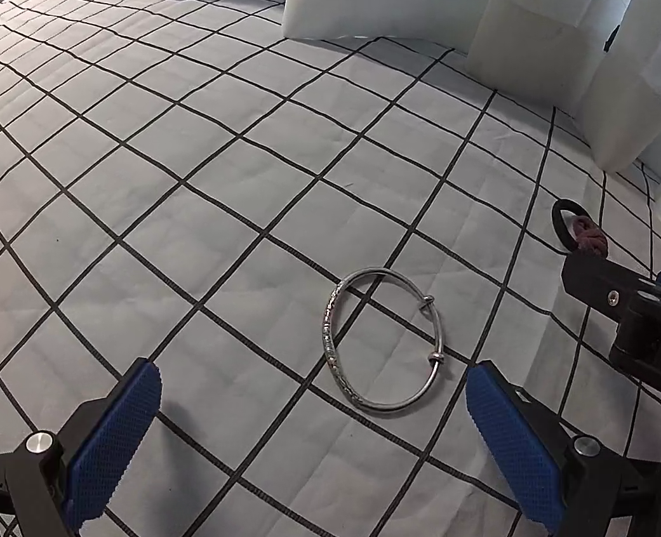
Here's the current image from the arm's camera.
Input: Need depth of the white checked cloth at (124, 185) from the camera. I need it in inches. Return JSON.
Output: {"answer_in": 6.2}
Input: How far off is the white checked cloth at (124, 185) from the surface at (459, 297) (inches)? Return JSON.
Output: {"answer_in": 6.1}
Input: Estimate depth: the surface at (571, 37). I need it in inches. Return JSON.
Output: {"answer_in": 7.5}
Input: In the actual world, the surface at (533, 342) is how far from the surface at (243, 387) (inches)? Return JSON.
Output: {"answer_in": 4.5}
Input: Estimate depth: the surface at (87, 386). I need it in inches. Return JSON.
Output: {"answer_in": 4.5}
